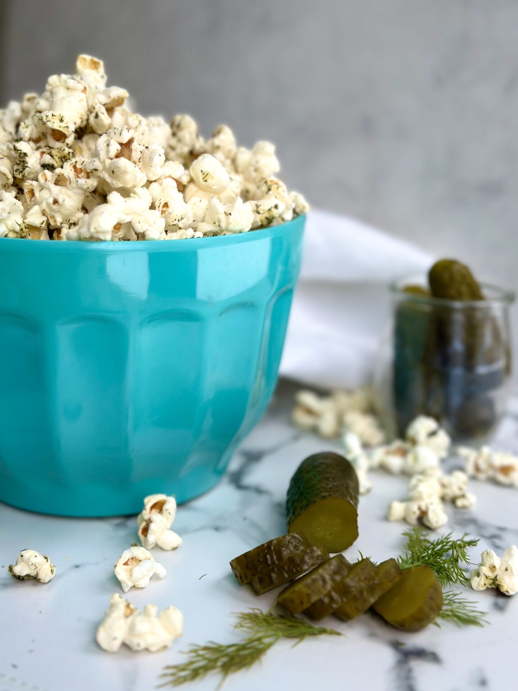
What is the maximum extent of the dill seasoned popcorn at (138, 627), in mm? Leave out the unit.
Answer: 32
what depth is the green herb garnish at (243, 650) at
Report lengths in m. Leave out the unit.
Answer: 0.419
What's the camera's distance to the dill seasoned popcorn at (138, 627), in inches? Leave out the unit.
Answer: 16.4
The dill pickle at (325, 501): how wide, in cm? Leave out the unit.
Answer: 3.1
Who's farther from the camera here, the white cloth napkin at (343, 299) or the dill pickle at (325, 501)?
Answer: white cloth napkin
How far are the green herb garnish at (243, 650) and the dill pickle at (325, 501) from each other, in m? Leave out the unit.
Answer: 0.080
